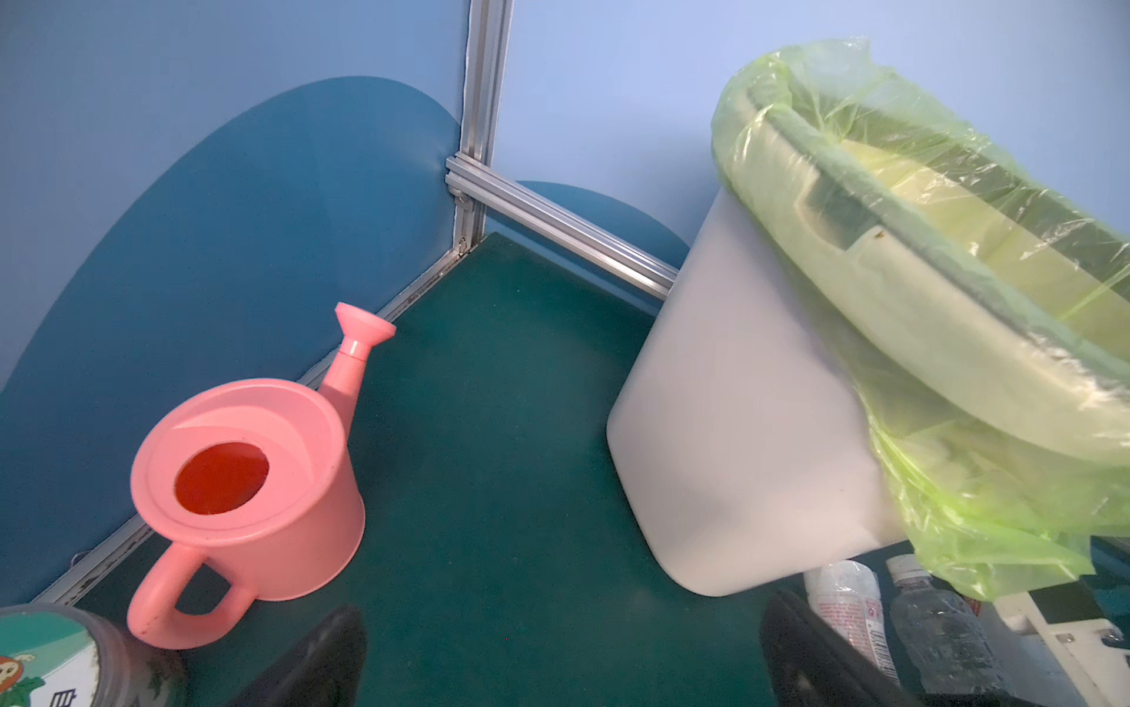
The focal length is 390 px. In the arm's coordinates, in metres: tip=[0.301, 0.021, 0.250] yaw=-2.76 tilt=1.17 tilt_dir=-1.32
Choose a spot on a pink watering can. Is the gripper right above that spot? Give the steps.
Pink watering can: at (225, 516)
Spot straight below the gripper: (454, 688)
Gap right in the image ≈ -0.129 m
Gap up in the image ≈ 0.057 m
Image right, in the arm's axes = (cos(yaw), sin(yaw)) = (cos(-2.76), sin(-2.76)) = (-0.928, -0.372)
Image up, in the arm's axes = (-sin(yaw), cos(yaw)) = (0.372, -0.928)
Move = gap right · image right + gap up · image up = -0.129 · (-0.928, -0.372) + 0.057 · (0.372, -0.928) = (0.141, -0.005) m
New position = tip + move = (0.301, 0.021) + (0.141, -0.005) = (0.442, 0.016) m
Length of the move = √(0.141² + (-0.005)²) = 0.141 m
Lined up (within 0.02 m)? 0.141 ≥ 0.02, so no
